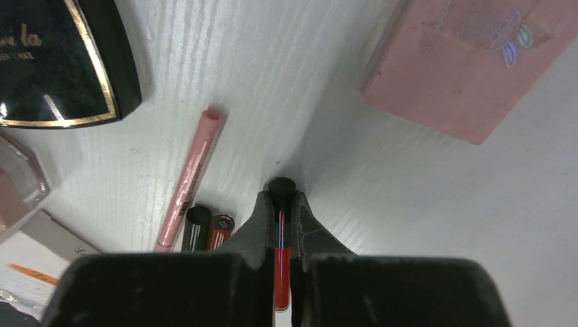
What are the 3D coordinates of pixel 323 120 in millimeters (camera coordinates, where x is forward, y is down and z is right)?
(126, -19, 15)

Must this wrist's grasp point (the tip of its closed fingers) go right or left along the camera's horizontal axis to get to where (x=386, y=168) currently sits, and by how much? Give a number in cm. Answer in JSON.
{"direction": "right", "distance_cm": 4.8}

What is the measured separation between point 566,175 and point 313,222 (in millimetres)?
123

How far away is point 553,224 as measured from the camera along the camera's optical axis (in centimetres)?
15.0

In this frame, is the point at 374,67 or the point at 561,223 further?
the point at 561,223

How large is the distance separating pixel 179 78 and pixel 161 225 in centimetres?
9.3

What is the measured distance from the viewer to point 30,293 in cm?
19.9

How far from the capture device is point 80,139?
0.463 feet

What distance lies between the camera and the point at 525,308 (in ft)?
0.64

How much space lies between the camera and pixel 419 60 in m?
0.10

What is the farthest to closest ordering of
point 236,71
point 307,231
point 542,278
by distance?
point 542,278 > point 236,71 > point 307,231

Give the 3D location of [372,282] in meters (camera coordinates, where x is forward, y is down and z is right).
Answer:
(0.032, 0.013, 0.009)

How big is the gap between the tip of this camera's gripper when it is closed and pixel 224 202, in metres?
0.03

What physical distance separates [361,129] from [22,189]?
0.543 ft

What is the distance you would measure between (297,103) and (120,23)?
72mm

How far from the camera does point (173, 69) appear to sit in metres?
0.12

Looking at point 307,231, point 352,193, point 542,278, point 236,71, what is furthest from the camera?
point 542,278

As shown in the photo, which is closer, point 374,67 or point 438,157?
point 374,67

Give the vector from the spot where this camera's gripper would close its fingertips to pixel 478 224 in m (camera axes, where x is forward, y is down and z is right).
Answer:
(0.005, 0.015, 0.102)

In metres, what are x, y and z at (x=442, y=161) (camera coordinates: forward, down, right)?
(0.134, -0.001, 0.071)

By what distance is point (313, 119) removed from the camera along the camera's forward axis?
4.97 inches

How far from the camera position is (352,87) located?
11.7cm

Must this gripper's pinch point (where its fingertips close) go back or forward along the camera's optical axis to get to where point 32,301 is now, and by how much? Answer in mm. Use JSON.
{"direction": "forward", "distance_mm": 54}

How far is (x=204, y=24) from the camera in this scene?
108mm

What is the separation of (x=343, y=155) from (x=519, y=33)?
0.07m

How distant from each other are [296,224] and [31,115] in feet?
0.36

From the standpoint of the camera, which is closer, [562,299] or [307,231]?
[307,231]
